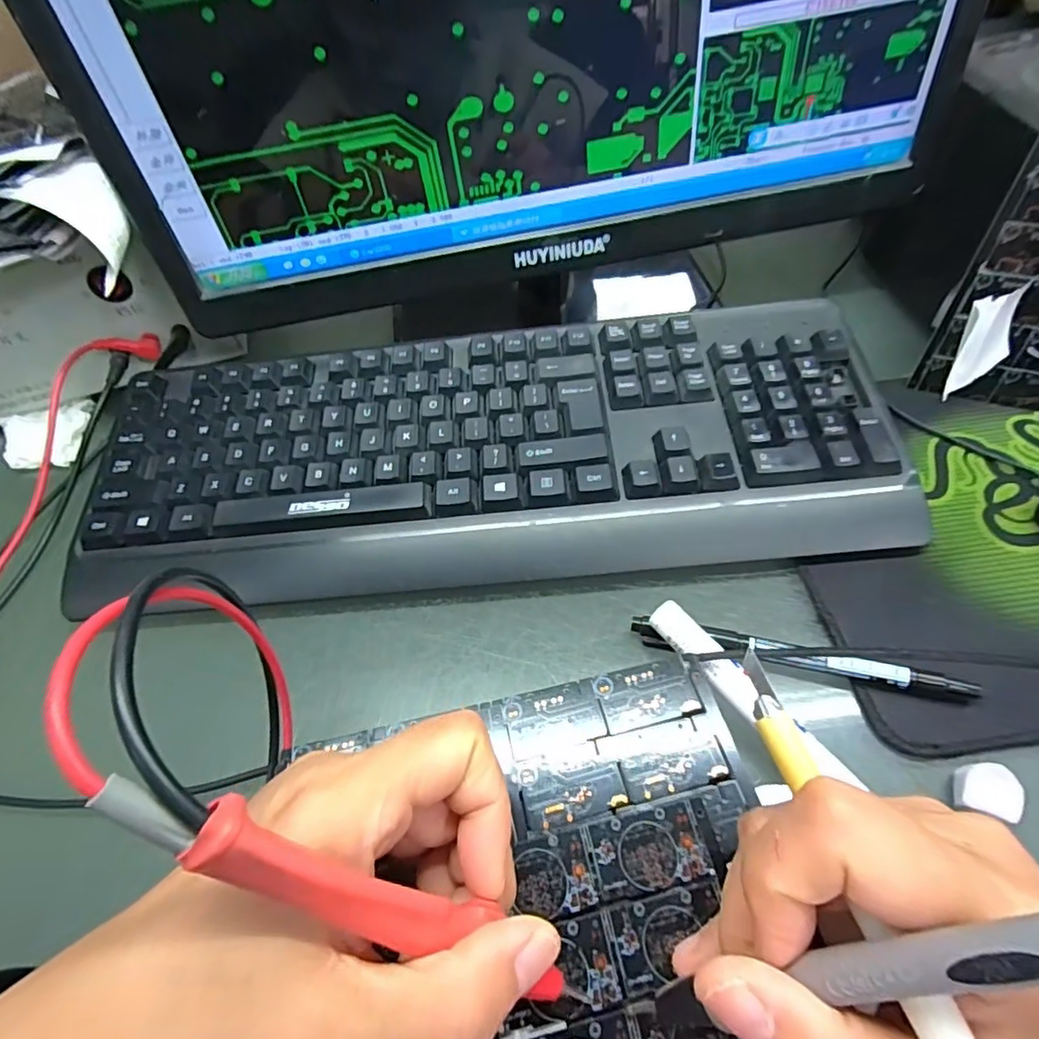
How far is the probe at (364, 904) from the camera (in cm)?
13.5
